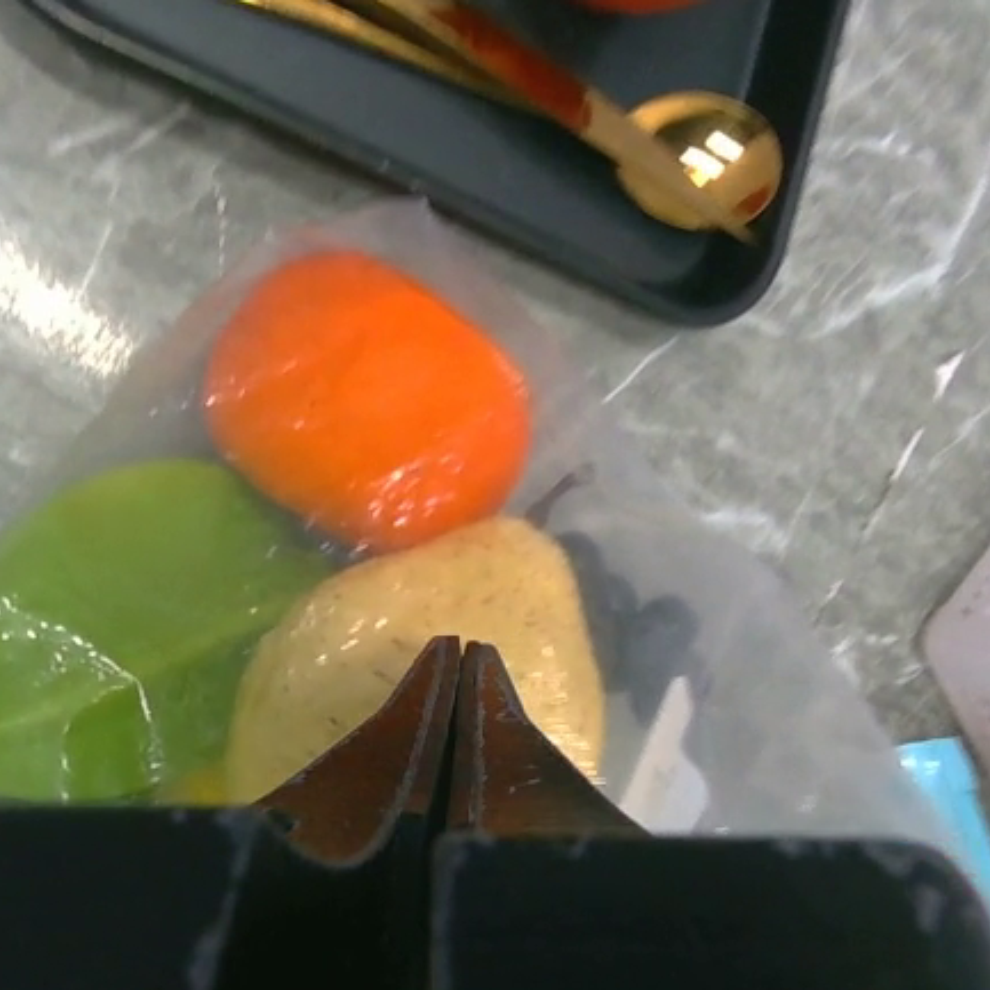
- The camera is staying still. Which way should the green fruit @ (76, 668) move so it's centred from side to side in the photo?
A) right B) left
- A
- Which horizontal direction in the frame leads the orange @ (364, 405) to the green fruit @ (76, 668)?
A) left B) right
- A
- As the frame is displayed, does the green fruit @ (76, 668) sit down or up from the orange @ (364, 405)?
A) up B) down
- B
